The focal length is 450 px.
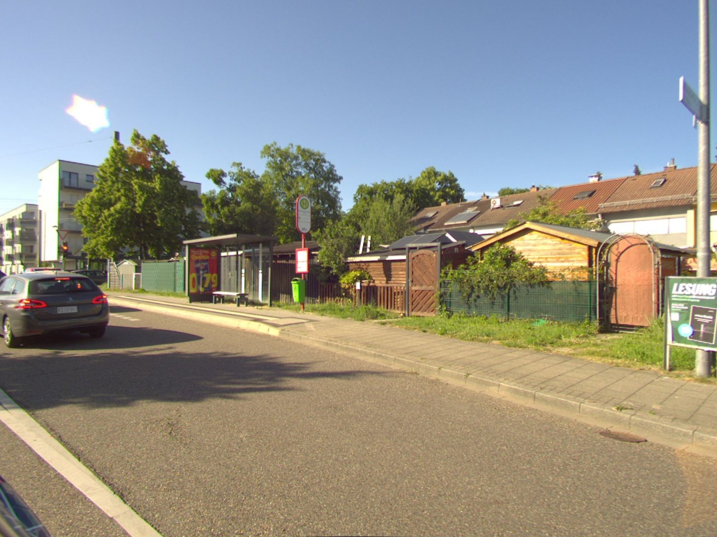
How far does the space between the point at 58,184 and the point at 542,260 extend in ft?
221

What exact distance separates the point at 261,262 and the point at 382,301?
488cm

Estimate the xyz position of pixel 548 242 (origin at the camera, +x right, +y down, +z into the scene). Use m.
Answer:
(4.72, -0.62, 11.18)

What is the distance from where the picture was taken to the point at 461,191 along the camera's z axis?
190 ft

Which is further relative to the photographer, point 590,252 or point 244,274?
point 244,274

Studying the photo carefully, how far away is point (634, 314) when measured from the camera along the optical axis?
367 inches

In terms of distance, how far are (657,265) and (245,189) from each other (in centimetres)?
3179

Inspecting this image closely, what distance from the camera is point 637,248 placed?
9.32 metres

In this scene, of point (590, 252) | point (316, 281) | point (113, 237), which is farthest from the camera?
point (113, 237)

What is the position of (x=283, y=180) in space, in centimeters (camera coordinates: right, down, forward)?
(-726, -837, 4339)

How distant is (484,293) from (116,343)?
28.2 ft

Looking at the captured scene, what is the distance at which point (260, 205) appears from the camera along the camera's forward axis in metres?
37.0

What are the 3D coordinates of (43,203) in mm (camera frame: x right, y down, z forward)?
(-46809, -9314, 65706)

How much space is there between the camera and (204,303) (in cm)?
1764

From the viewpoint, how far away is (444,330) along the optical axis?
9.28 meters

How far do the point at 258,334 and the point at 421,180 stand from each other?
162 ft

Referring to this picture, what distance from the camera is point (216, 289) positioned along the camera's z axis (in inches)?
707

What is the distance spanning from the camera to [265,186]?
1737 inches

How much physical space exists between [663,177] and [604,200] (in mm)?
3897

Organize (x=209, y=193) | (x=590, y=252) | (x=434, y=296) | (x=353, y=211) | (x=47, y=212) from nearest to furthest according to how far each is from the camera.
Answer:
1. (x=590, y=252)
2. (x=434, y=296)
3. (x=209, y=193)
4. (x=353, y=211)
5. (x=47, y=212)

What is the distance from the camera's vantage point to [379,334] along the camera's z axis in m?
9.46

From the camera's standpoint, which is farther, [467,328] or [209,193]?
[209,193]

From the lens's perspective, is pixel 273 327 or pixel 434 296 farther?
pixel 434 296
